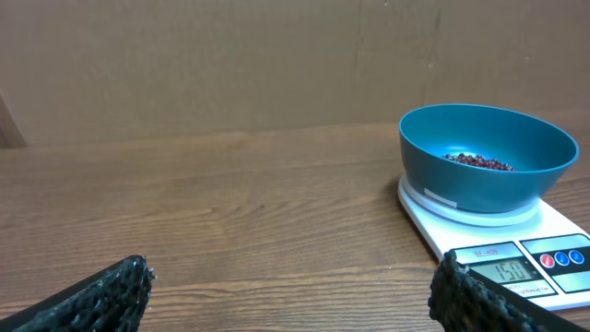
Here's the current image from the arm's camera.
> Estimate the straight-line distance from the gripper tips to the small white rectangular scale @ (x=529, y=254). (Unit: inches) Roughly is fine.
Around 12 inches.
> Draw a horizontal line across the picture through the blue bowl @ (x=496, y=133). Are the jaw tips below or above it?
Below.
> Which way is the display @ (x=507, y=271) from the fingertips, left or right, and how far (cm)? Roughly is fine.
Right: 19 centimeters.
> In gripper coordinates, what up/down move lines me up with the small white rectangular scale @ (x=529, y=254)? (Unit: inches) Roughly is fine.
Down: 5 inches.
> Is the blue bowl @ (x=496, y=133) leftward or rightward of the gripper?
Right.
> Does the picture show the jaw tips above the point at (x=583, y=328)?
Yep.
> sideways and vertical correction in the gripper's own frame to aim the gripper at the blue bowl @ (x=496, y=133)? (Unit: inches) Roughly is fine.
Right: 10 inches, down: 2 inches.
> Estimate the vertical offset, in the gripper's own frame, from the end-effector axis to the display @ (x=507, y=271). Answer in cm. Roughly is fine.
Down: 13 centimeters.
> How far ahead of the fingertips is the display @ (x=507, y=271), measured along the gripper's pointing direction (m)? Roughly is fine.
Around 0.13 meters.
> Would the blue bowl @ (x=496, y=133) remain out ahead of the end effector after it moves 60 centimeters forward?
Nope.
